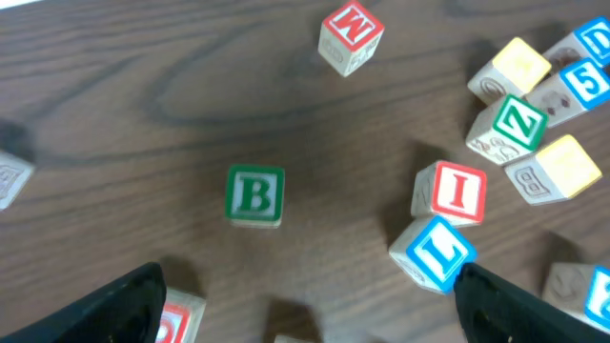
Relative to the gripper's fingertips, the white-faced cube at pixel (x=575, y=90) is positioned 0.172 m right, 0.032 m up and 0.129 m forward.
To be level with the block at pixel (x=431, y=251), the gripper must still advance 0.059 m.
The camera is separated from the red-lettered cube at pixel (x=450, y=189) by 0.175 m.
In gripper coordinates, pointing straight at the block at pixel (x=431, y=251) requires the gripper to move down.
